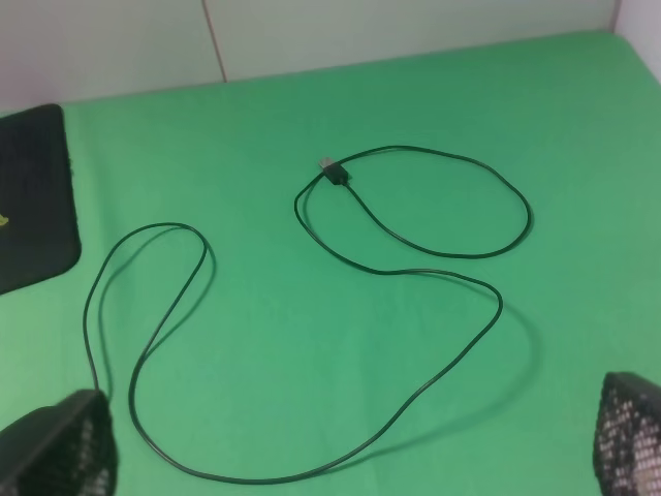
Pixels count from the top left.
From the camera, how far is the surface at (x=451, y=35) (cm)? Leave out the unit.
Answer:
61.5
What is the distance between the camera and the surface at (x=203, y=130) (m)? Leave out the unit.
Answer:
0.593
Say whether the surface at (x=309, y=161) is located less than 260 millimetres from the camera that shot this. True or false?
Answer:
false
